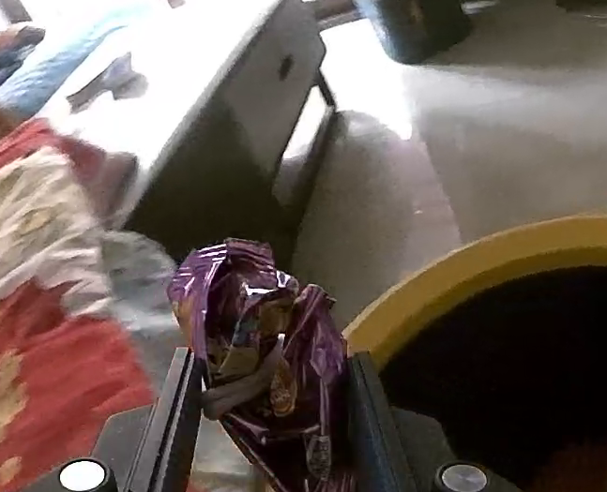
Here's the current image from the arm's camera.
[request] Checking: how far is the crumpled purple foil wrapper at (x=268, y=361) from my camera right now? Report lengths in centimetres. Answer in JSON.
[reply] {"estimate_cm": 11.2}
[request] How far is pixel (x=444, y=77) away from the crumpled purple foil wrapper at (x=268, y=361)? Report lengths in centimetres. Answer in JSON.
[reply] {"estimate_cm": 151.0}
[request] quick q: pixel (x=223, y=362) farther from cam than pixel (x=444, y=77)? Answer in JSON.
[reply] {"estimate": false}
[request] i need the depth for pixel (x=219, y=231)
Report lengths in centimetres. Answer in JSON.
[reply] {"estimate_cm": 96.3}
